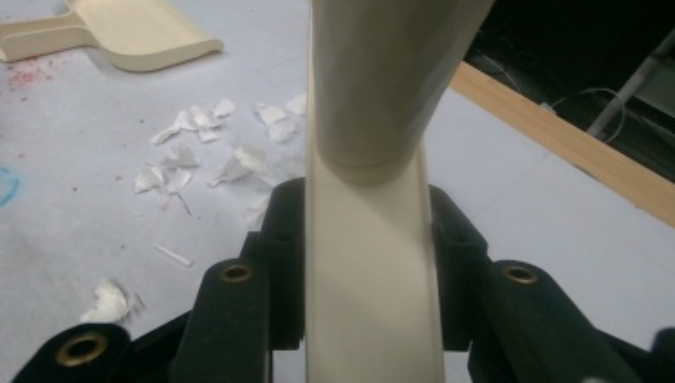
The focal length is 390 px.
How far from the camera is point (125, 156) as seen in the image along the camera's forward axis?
0.28 meters

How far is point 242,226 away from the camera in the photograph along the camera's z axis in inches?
10.07

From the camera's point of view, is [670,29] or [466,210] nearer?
[466,210]

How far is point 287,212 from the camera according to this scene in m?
0.09

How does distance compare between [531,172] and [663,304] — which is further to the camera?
[531,172]

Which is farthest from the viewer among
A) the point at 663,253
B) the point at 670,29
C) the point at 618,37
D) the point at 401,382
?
the point at 618,37

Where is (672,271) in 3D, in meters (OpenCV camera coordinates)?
(0.239, 0.058, 0.285)

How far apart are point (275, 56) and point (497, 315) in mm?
382

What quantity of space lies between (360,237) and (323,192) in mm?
14

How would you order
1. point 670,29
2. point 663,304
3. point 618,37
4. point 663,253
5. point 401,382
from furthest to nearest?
point 618,37
point 670,29
point 663,253
point 663,304
point 401,382

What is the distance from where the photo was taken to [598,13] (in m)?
1.40

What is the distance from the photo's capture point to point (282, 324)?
0.08m

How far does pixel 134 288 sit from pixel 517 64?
6.177ft

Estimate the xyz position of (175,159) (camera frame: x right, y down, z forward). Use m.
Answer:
(-0.120, -0.023, 0.287)

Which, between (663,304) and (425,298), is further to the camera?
(663,304)

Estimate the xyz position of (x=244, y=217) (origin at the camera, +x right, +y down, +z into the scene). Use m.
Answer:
(-0.062, 0.018, 0.261)

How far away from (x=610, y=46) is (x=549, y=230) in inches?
56.95

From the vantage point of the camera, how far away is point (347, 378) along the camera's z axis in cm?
7.3

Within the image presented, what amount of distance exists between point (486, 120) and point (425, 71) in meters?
0.34

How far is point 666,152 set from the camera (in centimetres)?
152.5

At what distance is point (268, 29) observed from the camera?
43.7 cm

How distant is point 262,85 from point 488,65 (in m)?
1.71

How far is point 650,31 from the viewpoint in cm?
127.4
